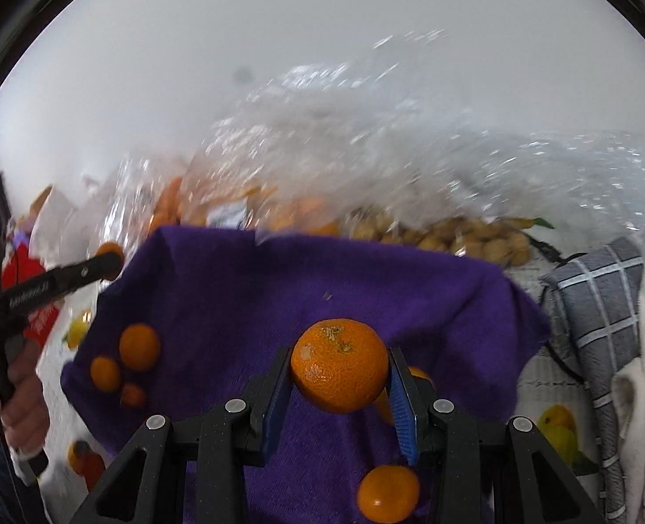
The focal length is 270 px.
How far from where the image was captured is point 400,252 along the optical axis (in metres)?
0.174

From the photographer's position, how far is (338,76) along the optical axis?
171 millimetres

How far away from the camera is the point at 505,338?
0.401 ft

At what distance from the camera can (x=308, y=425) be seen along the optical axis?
0.456ft

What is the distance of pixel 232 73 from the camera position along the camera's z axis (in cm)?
23.5

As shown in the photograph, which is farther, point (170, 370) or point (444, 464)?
point (170, 370)

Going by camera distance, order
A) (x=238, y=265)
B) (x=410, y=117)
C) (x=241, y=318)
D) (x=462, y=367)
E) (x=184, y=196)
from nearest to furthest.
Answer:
(x=462, y=367) → (x=410, y=117) → (x=241, y=318) → (x=238, y=265) → (x=184, y=196)

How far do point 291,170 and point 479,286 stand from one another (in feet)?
0.582

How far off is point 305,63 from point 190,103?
164 mm

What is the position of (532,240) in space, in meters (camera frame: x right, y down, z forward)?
(0.185, -0.024, 0.189)

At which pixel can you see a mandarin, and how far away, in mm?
(339, 365), 93 mm

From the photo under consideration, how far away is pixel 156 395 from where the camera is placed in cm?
16.4

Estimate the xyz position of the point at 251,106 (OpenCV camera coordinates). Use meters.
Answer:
(-0.073, -0.159, 0.238)

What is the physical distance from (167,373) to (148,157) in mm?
263

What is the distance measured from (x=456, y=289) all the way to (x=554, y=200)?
0.089 metres

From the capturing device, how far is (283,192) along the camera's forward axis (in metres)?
0.228

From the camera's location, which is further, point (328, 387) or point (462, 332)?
point (462, 332)

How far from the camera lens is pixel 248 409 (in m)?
0.071
